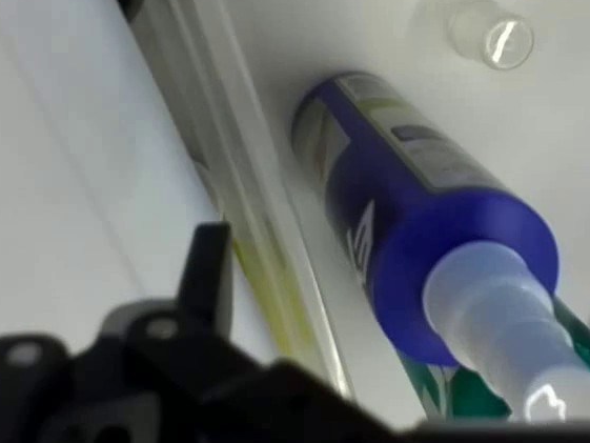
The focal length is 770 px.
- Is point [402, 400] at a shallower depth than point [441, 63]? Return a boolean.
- False
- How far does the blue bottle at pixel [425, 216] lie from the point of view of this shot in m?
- 0.209 meters.
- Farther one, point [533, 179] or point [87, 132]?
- Point [533, 179].
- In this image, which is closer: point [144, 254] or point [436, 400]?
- Point [144, 254].
